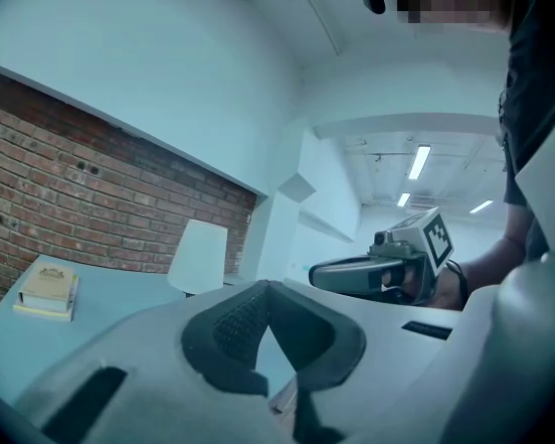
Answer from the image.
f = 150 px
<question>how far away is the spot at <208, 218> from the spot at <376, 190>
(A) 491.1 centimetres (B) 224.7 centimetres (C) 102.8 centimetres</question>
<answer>A</answer>
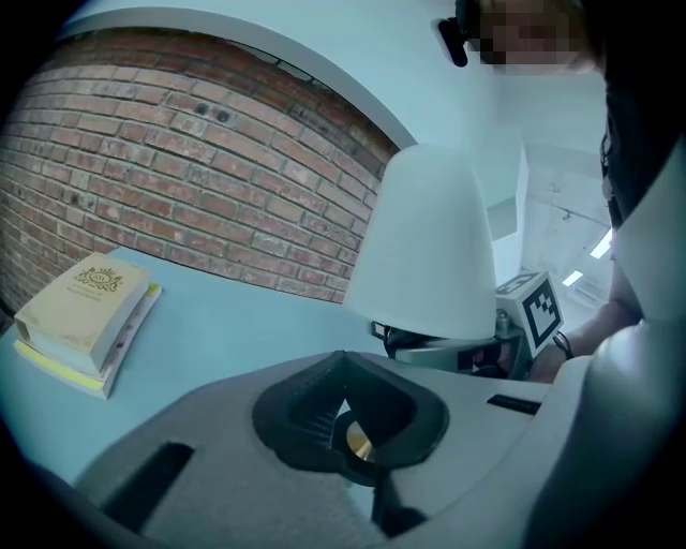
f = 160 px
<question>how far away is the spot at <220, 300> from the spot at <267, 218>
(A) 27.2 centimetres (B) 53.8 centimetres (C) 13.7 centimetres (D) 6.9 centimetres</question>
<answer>A</answer>
